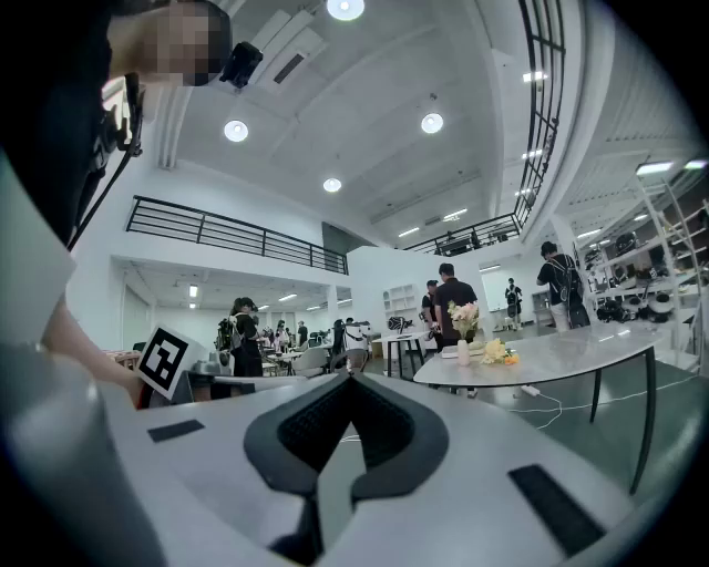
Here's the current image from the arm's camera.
| farther from lens, the spot at (359,270) or the vase near (463,349) | The spot at (359,270) |
| additional distance the spot at (359,223) beyond the spot at (318,275) | 2.0 m |
| lens-to-spot at (358,258) distance | 5.4 m |
| the spot at (369,270) z-depth | 5.0 m |
| the spot at (431,150) observed depth | 3.9 m |
| depth of the spot at (332,234) | 6.2 m |
